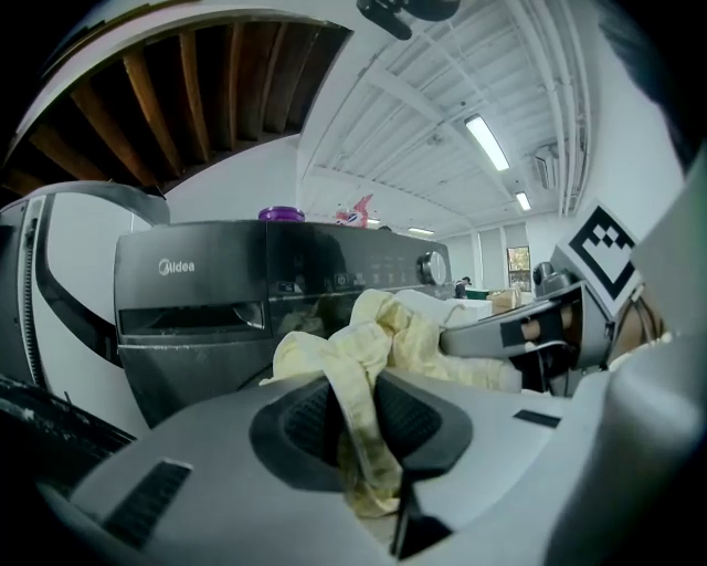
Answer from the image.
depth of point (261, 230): 16.2 cm
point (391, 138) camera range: 167.9 cm
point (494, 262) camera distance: 409.6 cm
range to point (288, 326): 16.9 cm
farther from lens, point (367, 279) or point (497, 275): point (497, 275)
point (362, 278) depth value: 21.4 cm
